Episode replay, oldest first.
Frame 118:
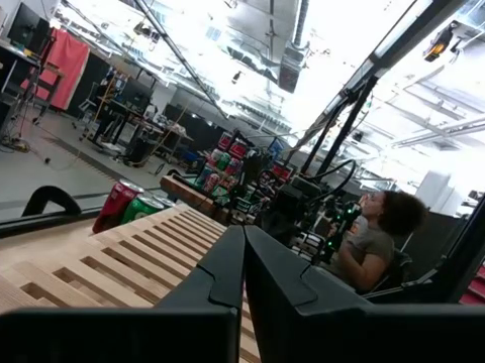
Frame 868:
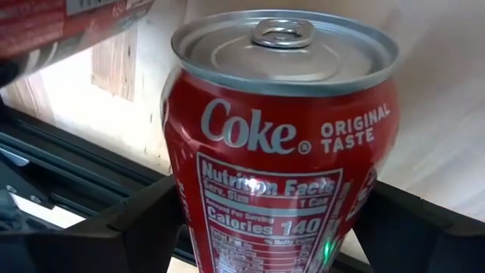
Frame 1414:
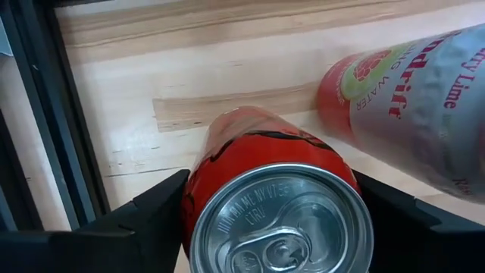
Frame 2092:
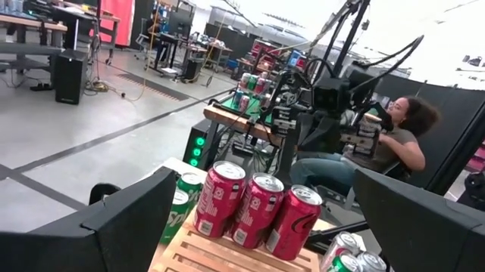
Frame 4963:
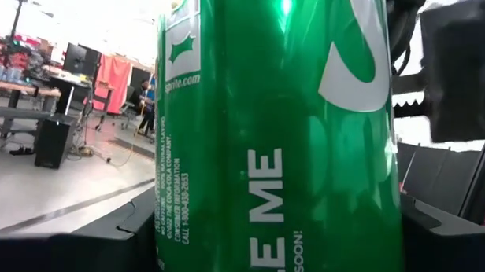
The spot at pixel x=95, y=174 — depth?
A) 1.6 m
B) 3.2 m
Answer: B
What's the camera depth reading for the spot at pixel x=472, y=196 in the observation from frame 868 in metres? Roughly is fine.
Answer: 0.1 m
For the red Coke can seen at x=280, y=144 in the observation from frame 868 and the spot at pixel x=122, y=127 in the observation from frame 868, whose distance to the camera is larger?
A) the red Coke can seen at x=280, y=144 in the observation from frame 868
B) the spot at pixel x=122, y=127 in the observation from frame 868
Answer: B
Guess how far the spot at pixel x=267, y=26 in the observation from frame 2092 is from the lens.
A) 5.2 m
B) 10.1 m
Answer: A
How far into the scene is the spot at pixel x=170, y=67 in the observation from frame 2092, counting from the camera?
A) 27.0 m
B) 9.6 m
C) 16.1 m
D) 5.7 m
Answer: D
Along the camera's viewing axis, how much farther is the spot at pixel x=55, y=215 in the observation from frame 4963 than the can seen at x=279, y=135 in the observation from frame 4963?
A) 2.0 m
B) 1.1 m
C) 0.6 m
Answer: A
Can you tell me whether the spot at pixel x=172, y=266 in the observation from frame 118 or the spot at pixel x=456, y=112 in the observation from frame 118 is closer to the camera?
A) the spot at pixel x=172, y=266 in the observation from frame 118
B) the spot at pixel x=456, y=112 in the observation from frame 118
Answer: A
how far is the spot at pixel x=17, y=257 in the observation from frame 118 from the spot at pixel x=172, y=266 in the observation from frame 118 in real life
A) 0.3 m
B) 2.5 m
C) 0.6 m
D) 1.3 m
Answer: A
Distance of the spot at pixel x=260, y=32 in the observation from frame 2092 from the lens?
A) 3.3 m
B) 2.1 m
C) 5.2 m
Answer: C
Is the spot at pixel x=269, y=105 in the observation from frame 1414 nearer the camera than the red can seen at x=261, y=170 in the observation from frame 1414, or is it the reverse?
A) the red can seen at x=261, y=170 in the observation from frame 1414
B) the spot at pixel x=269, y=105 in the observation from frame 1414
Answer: A
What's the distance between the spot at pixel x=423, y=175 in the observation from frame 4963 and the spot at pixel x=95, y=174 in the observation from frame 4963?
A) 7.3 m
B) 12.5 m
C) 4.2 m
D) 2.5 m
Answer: C
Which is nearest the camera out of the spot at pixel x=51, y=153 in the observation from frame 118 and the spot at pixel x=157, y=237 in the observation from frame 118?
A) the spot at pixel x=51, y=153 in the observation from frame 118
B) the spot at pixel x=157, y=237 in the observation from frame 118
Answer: B
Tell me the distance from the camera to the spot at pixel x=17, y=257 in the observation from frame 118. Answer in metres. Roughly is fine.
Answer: 0.4 m
